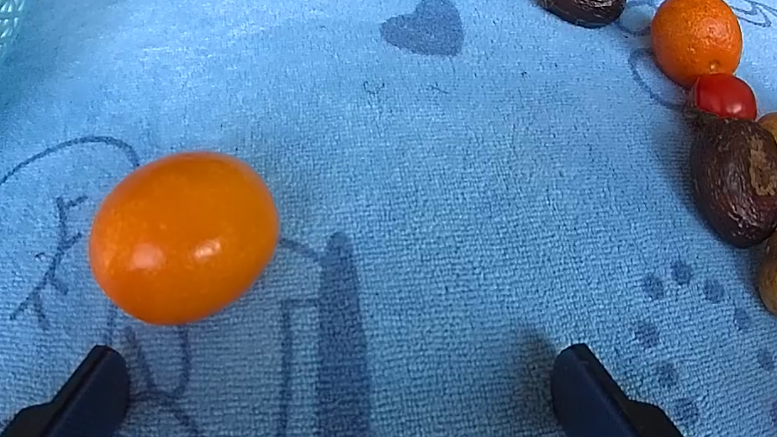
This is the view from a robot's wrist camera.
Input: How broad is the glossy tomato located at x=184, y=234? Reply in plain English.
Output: 4.2 cm
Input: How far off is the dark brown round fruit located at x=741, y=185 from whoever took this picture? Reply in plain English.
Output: It's 11.6 cm away.
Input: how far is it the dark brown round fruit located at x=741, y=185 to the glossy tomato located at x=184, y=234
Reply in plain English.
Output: Just about 14.9 cm.
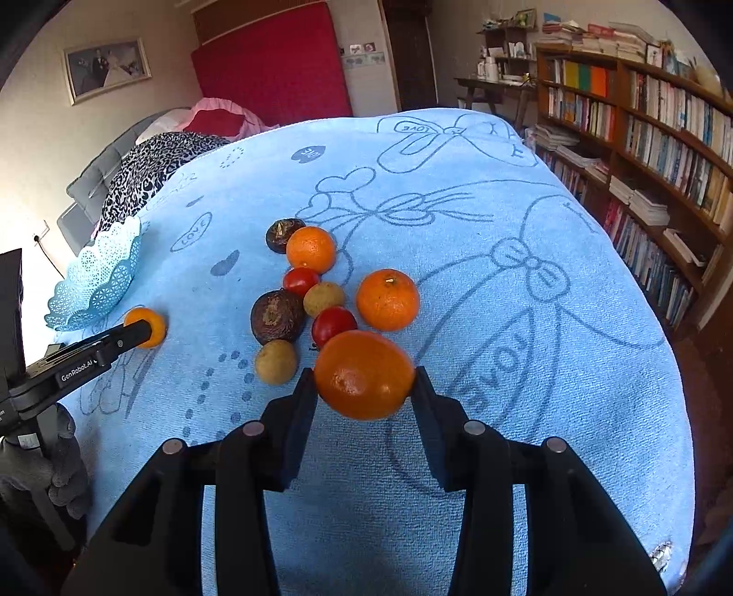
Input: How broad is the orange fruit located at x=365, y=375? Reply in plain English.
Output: 3.8 cm
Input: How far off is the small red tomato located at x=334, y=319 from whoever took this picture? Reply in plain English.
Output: It's 16.4 cm away.
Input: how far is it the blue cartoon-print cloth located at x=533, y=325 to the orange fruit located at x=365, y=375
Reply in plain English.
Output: Just about 12.5 cm.
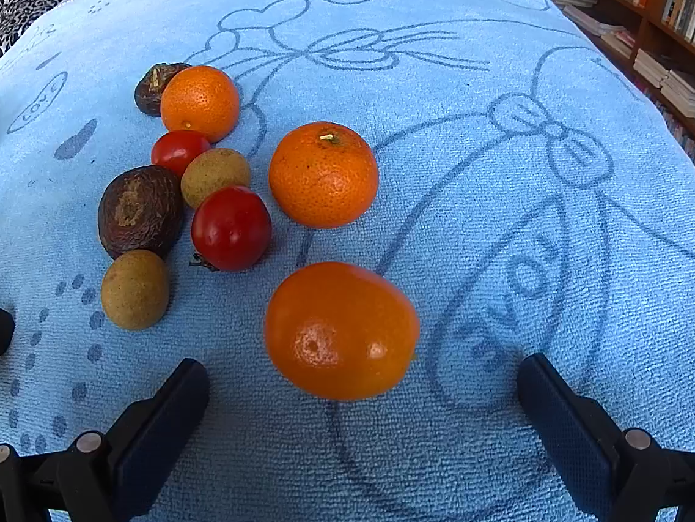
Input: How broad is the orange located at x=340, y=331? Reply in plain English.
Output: 3.9 cm
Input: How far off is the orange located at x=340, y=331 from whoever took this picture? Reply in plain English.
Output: It's 8.6 cm away.
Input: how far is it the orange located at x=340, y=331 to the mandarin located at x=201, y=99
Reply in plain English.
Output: Just about 12.6 cm.
